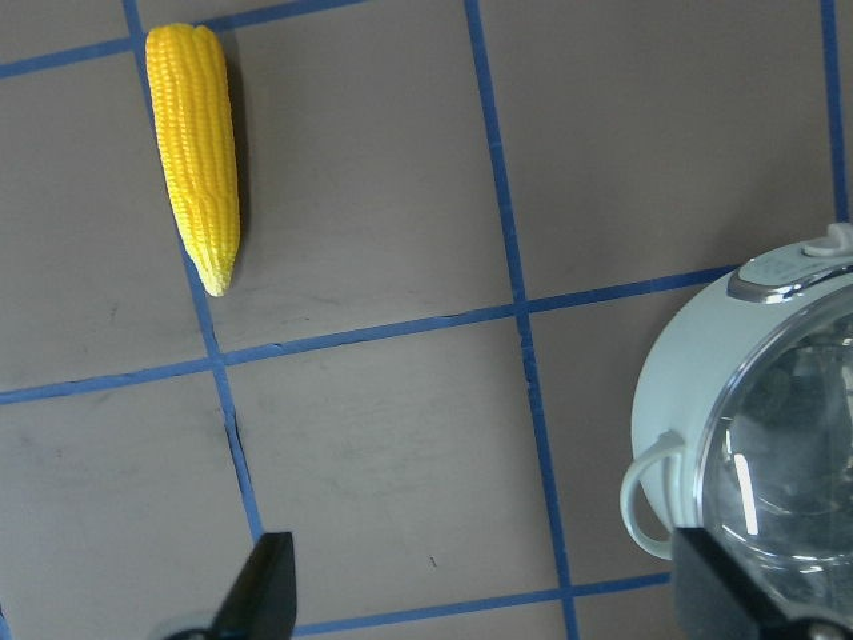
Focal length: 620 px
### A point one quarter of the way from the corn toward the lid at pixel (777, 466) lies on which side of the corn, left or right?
Right

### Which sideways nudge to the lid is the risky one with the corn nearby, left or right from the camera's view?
Left

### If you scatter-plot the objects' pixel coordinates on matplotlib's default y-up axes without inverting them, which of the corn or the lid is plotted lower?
The corn

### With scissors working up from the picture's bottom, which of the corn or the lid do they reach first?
The lid

